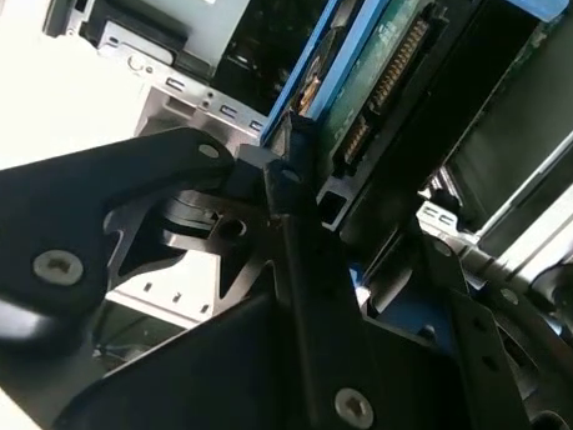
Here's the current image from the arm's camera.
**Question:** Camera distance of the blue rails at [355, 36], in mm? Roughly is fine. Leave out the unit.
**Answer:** 155

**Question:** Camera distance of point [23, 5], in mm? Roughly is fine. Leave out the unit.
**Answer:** 455

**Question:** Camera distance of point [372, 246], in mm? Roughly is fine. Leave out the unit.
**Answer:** 127

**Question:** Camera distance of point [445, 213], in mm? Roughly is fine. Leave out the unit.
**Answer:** 365

